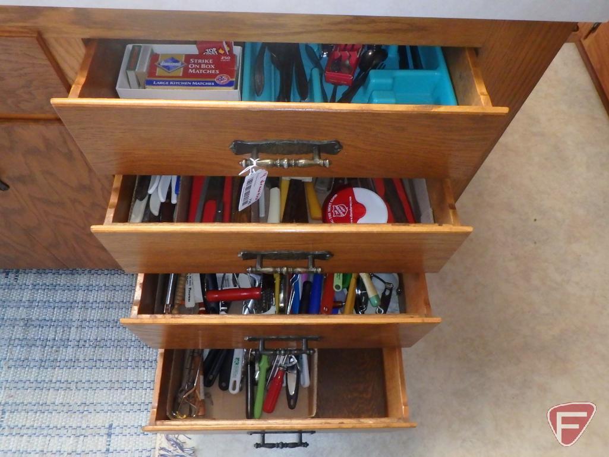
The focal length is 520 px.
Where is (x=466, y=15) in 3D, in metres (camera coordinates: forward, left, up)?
(0.57, -0.18, 0.23)

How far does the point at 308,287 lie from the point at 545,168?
0.85 meters

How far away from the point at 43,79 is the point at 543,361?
1.11 meters

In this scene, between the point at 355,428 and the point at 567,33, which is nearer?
the point at 567,33

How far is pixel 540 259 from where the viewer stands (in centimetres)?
129

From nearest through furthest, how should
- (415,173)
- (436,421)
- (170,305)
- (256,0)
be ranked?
1. (256,0)
2. (415,173)
3. (170,305)
4. (436,421)

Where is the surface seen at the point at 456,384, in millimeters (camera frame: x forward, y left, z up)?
(1135, -331, -340)

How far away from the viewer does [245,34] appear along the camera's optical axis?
0.61 metres

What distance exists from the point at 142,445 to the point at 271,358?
1.09 ft

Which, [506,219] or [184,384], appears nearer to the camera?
[184,384]

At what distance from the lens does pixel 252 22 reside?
0.59 metres

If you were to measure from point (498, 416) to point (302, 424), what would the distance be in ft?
1.68

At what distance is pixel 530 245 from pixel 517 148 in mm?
301

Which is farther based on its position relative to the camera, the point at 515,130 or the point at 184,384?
the point at 515,130

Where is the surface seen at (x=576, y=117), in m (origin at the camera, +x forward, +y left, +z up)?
(1.51, -0.79, 0.32)

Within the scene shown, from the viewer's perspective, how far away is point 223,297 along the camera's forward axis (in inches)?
35.9

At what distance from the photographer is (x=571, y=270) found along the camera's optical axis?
1.28 m

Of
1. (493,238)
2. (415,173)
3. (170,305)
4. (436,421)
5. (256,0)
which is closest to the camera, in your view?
(256,0)

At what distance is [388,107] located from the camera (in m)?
0.57

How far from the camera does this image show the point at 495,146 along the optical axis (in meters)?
1.46

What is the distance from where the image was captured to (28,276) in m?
1.22

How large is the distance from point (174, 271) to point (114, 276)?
0.47m

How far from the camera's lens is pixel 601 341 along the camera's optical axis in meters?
1.19
